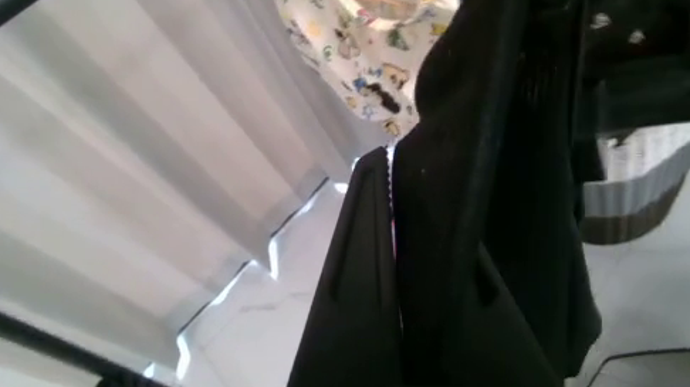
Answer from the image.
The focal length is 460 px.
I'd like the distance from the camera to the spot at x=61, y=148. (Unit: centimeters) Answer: 103.5
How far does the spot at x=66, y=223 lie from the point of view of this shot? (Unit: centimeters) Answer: 112.6
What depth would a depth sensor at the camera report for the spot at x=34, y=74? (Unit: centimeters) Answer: 92.6
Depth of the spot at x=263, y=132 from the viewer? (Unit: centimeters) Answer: 138.7
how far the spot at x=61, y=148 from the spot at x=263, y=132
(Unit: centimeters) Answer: 53.3
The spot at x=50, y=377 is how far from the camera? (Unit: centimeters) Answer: 124.7
